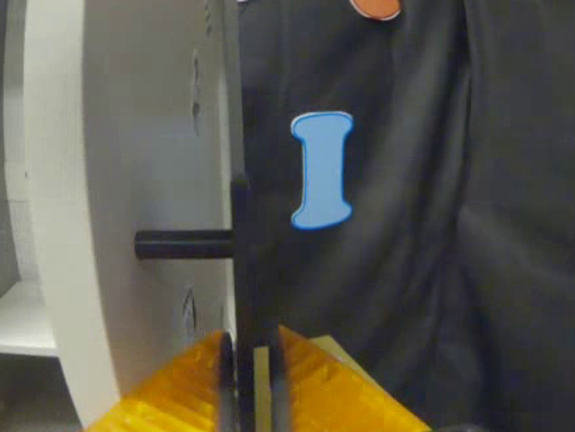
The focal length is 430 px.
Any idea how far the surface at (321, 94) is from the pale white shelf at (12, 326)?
They're about 0.658 meters apart.
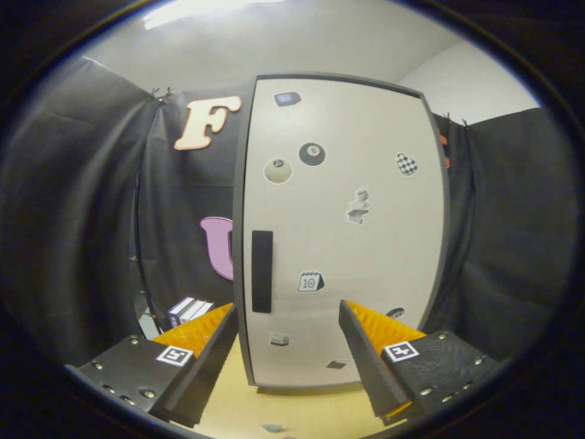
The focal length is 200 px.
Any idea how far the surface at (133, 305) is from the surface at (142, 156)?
They're about 0.881 meters apart.
